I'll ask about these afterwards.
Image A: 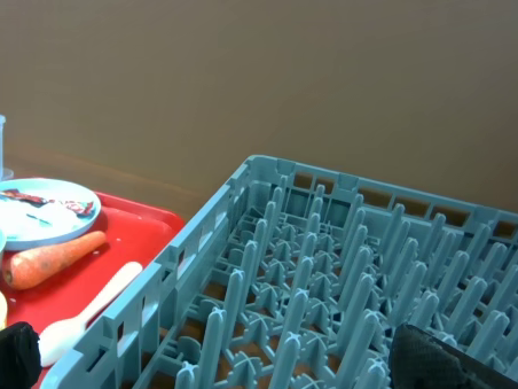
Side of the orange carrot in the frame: left.
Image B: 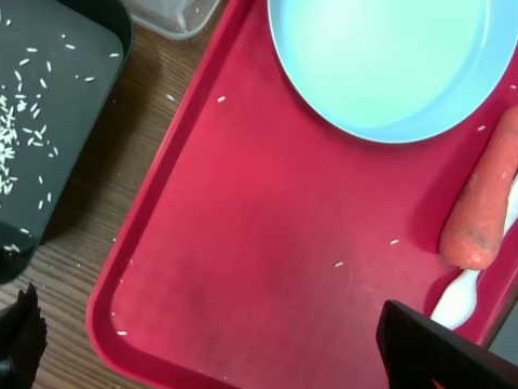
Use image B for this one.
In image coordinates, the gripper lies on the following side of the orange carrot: left.
